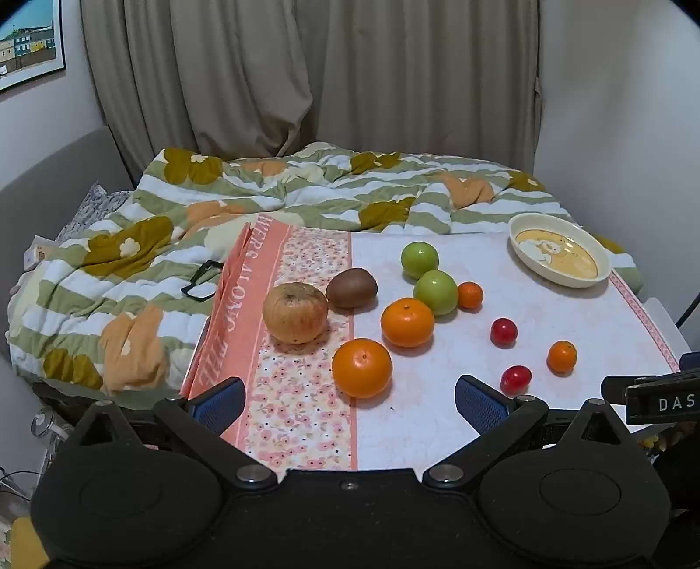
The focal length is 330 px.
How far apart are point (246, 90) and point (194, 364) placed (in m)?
1.373

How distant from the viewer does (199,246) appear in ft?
2.744

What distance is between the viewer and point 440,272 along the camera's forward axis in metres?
0.389

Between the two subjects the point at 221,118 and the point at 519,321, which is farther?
the point at 221,118

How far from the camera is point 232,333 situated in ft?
1.281

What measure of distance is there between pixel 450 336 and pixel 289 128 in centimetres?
130.5

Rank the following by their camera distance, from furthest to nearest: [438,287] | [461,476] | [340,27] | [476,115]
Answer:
1. [476,115]
2. [340,27]
3. [438,287]
4. [461,476]

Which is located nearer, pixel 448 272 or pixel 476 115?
pixel 448 272

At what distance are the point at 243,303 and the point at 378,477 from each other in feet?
1.316

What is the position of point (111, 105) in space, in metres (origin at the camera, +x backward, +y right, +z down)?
(-1.067, -1.193, -0.998)

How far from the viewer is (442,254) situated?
1.636 ft

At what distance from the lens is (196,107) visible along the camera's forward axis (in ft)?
3.856

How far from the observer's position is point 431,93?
126.9cm

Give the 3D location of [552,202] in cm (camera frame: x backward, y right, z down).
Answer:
(-100.0, 75.0, -38.0)

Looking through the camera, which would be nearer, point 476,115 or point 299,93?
point 299,93

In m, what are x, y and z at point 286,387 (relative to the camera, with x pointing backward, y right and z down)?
(-0.335, -0.067, 0.086)

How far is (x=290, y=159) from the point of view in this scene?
127.9 centimetres

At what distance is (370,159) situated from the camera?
1.293 metres

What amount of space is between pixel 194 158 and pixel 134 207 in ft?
0.971

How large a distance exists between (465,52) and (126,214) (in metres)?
1.581

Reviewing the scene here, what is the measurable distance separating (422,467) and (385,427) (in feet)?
0.178

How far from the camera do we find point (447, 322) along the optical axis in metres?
0.393

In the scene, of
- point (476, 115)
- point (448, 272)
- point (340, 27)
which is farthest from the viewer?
point (476, 115)
